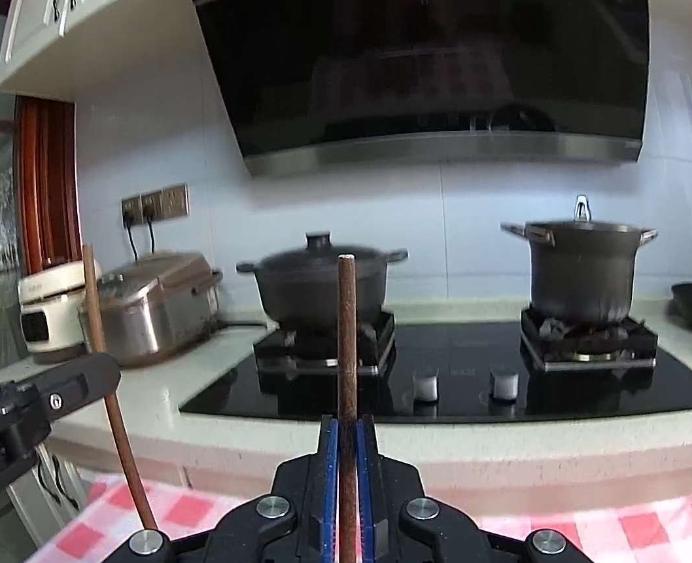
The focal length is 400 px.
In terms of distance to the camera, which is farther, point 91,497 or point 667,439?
point 91,497

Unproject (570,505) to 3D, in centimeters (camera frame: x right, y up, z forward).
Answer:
(26.0, -24.7, 35.8)

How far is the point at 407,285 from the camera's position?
0.97 meters

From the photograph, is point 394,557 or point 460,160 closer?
point 394,557

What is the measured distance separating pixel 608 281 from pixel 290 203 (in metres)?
0.74

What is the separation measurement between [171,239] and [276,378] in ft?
2.21

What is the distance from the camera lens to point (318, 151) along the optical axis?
85.3cm

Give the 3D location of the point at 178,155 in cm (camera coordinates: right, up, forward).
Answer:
(-47.2, 37.1, 105.1)

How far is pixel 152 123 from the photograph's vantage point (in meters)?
1.06

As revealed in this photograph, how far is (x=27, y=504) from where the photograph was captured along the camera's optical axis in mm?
674

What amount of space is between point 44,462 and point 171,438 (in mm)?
438

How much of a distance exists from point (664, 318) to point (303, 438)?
869 millimetres

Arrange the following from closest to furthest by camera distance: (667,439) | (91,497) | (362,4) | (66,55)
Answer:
1. (667,439)
2. (91,497)
3. (362,4)
4. (66,55)

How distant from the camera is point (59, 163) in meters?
1.11

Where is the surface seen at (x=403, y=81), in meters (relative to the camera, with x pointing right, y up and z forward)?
(0.113, 0.399, 0.727)

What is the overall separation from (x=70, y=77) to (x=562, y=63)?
1310 millimetres

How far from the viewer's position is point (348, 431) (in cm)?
11.6

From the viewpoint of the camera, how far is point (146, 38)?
849mm

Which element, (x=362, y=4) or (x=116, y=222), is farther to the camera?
(x=116, y=222)

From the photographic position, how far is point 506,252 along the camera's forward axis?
0.90 meters

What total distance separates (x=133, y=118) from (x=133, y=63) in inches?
7.06

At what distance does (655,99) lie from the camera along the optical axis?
739 millimetres

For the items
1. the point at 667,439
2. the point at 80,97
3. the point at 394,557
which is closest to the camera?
the point at 394,557
